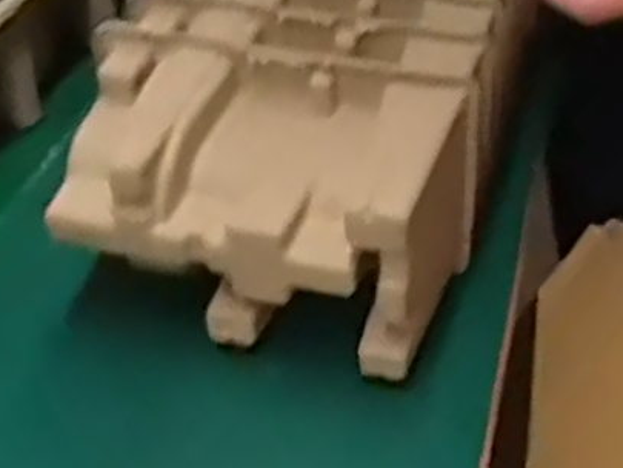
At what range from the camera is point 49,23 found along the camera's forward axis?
2.613 feet

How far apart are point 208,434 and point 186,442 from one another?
0.045ft

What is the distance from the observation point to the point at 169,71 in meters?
0.58

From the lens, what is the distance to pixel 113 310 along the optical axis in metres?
0.62

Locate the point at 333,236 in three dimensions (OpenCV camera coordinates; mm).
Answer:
(11, 1, 530)

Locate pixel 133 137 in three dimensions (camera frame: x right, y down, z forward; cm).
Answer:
(-9.1, -4.9, 54.6)

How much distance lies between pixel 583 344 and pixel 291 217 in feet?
0.72

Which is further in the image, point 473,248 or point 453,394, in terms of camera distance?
point 473,248

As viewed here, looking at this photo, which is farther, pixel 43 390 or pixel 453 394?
pixel 43 390

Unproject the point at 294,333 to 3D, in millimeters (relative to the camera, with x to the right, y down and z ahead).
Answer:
(-9, 56, 585)

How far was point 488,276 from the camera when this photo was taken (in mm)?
617

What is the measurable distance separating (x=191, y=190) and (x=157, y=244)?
33 mm

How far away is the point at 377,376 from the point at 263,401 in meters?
0.07

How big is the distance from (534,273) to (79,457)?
0.64 m

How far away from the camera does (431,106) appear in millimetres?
531

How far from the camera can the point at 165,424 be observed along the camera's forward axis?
0.61 meters

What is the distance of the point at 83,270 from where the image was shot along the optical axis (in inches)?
24.59

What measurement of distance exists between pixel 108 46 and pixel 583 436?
370mm

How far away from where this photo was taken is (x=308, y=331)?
0.58 meters

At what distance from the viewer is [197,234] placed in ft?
1.77
